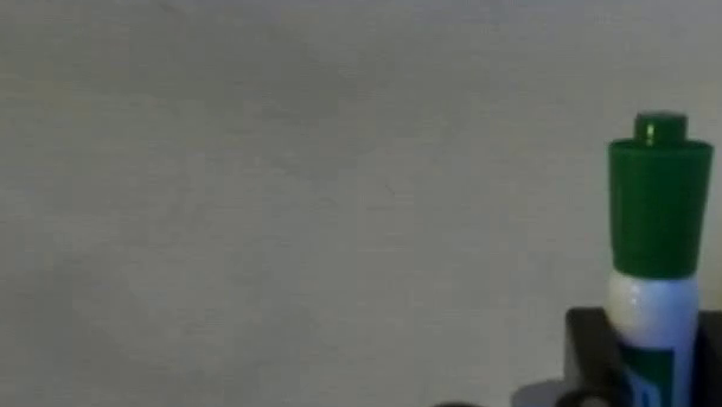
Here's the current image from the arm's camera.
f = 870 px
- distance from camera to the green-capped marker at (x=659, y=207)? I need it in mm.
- Around 143 millimetres
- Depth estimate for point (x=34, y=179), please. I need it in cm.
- Around 28.9 centimetres
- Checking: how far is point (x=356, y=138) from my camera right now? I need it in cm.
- Around 27.4 centimetres
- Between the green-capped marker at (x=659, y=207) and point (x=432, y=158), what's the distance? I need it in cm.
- Around 13.7 centimetres
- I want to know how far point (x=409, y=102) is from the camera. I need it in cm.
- Around 26.6 centimetres
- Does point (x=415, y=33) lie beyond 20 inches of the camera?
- No
